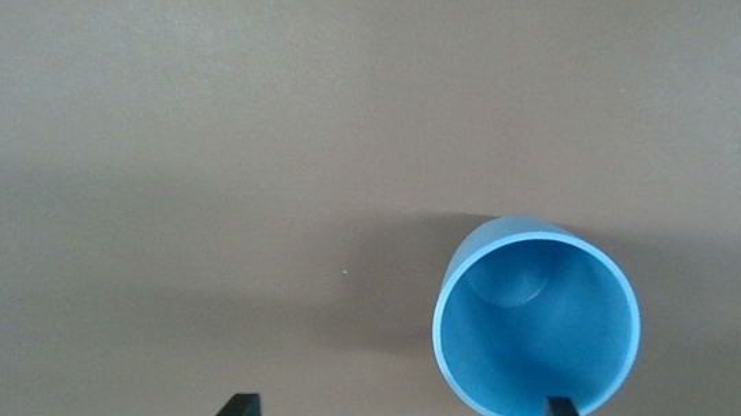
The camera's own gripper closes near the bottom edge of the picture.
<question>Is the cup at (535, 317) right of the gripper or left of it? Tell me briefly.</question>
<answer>Right, as far as I can tell.</answer>
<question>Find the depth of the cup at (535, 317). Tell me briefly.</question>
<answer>About 0.288 m from the camera.</answer>
